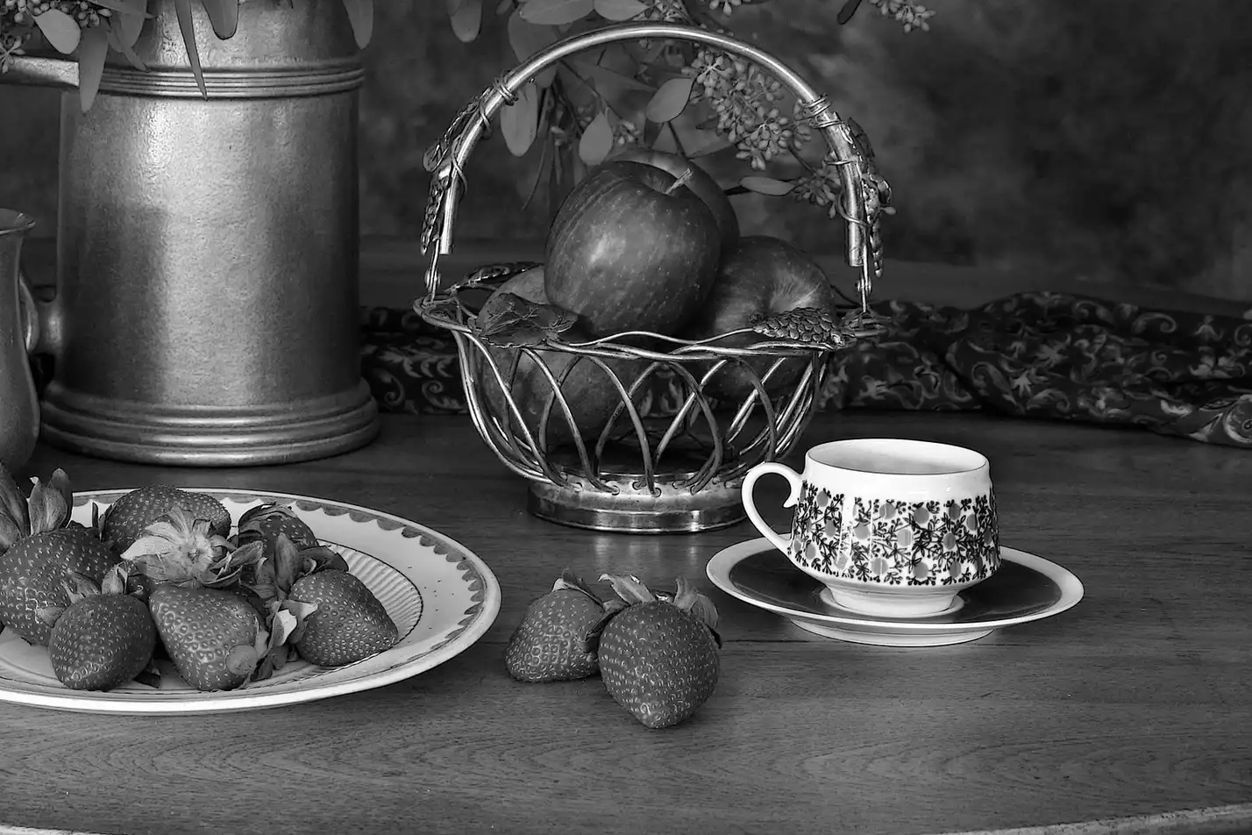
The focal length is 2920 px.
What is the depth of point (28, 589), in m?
0.896
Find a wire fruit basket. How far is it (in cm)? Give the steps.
Location: (642, 381)
Edge pixels: (530, 508), (818, 94)
Size in the image = sqrt((818 - 530)^2 + (508 - 94)^2) = 504 px
Physical size: about 18.7 cm
Distance from the camera = focal length * physical size / size in the image = 2920 * 18.7 / 504 = 108.3 cm
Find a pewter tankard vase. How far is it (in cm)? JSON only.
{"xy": [200, 233], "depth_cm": 114.8}
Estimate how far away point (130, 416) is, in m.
1.168
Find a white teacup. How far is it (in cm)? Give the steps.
Location: (889, 522)
Edge pixels: (744, 498), (997, 538)
Size in the image = sqrt((997 - 744)^2 + (538 - 498)^2) = 256 px
Physical size: about 8.2 cm
Distance from the camera = focal length * physical size / size in the image = 2920 * 8.2 / 256 = 93.5 cm
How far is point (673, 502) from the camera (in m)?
1.080
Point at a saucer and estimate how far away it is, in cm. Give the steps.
Location: (948, 628)
Edge pixels: (708, 577), (1076, 604)
Size in the image = sqrt((1076 - 708)^2 + (604 - 577)^2) = 369 px
Physical size: about 12.2 cm
Distance from the camera = focal length * physical size / size in the image = 2920 * 12.2 / 369 = 96.5 cm
